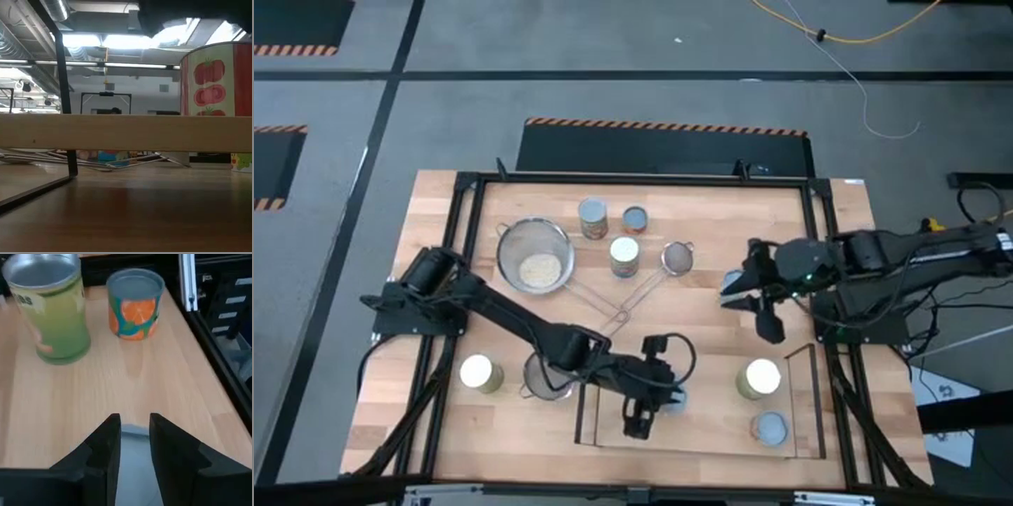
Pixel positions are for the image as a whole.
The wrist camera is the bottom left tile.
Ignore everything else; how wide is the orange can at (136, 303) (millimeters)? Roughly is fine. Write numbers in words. fifty-six millimetres
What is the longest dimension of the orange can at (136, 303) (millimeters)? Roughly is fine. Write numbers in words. eighty-one millimetres
